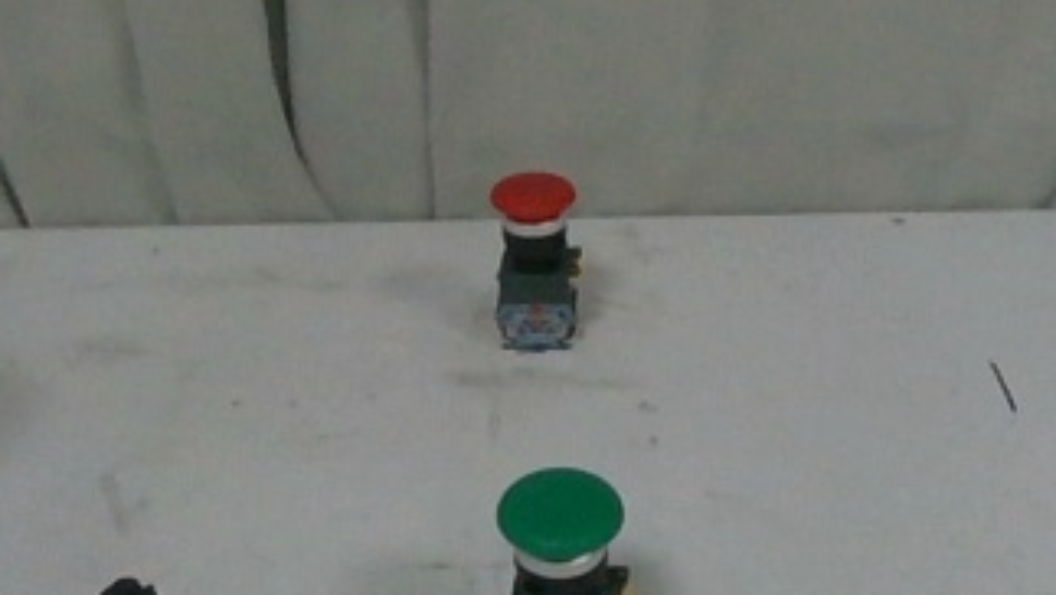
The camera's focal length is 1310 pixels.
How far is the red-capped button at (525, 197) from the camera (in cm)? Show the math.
Physical span: about 3.6 cm
Edge pixels: (492, 197), (573, 197)
Apparent span = 573 - 492 = 81 px
Depth = focal length * physical span / apparent span = 1310 * 3.6 / 81 = 58.2 cm
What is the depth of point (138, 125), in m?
0.668
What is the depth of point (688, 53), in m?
0.636
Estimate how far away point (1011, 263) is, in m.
0.652
